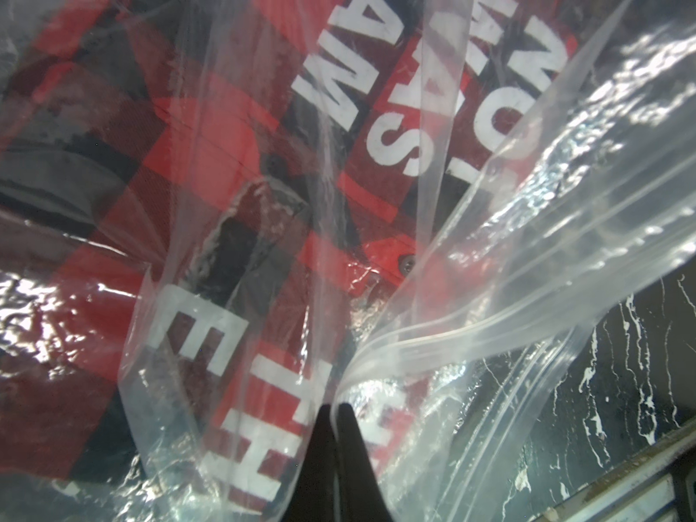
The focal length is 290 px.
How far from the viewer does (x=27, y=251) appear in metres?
0.121

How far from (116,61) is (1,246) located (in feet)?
0.303

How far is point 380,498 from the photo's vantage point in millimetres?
62

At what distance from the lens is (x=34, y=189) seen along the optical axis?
12.2cm

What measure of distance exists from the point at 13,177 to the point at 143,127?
5.5cm

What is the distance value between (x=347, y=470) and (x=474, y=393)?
6.74 inches

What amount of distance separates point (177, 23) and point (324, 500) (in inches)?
7.59

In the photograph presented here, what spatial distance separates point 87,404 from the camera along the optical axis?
0.438ft

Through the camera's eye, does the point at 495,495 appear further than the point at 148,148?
Yes

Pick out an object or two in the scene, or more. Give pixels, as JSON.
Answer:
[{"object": "shirt", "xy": [217, 180]}]

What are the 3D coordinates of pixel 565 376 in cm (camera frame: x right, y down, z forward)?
(16.9, 8.4, 23.4)

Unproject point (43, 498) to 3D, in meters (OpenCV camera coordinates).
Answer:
(-0.136, 0.099, 0.127)

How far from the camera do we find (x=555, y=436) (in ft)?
0.752

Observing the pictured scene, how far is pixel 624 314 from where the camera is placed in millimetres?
256

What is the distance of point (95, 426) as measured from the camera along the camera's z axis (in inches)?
5.31

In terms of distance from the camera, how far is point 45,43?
0.407 feet

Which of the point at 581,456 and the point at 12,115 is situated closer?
the point at 12,115

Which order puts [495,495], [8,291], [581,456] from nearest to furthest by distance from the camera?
[8,291]
[495,495]
[581,456]
